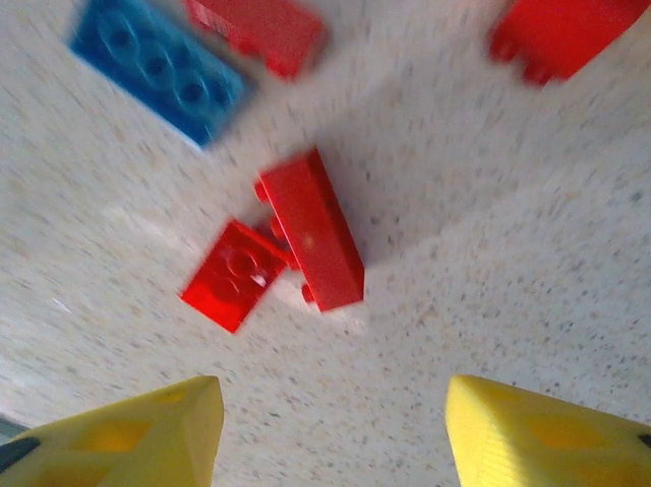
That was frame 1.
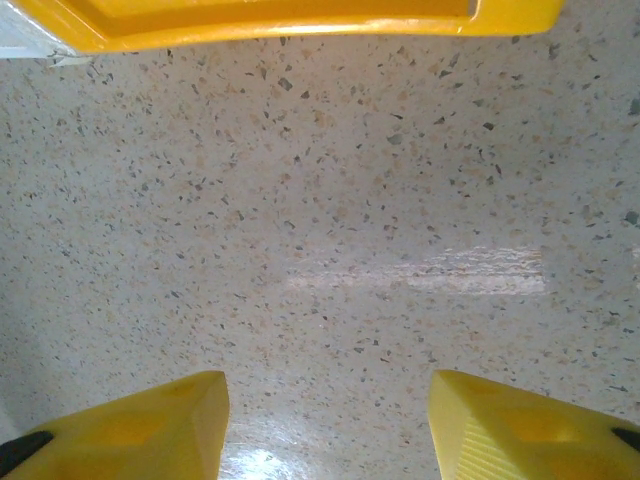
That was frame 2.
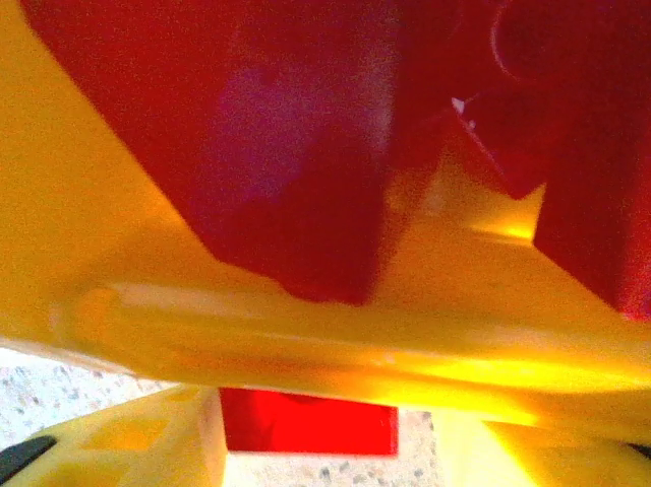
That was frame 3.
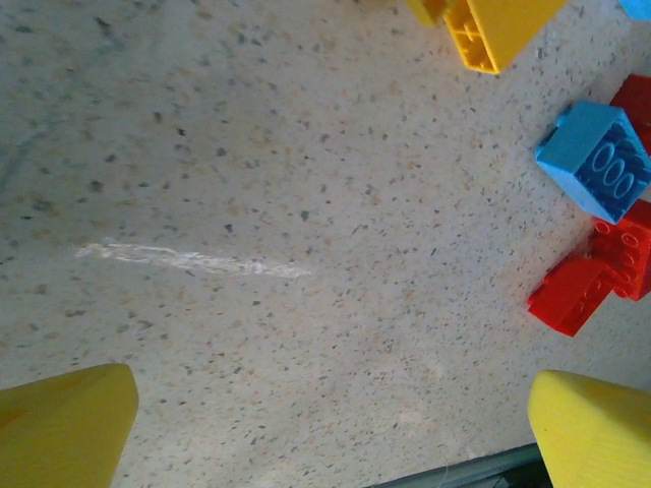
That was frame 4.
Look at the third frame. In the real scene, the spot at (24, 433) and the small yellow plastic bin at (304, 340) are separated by 4.2 in, point to point.
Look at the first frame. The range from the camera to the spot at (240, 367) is 8.7 in.
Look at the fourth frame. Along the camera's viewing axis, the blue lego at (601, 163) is 6.9 in out.
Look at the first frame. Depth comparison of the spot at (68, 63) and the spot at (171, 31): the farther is the spot at (68, 63).
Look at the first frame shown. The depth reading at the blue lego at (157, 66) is 5.9 in.
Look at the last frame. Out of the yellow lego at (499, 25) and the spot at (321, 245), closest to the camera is the yellow lego at (499, 25).
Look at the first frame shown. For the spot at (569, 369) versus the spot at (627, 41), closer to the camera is the spot at (627, 41).
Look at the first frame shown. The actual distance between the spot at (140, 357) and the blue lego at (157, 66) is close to 6.3 in.
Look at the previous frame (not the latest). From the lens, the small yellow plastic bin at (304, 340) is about 1.9 in away.
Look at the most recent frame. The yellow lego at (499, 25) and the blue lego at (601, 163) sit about 3.6 in from each other.
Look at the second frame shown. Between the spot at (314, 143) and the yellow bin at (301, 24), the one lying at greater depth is the spot at (314, 143).
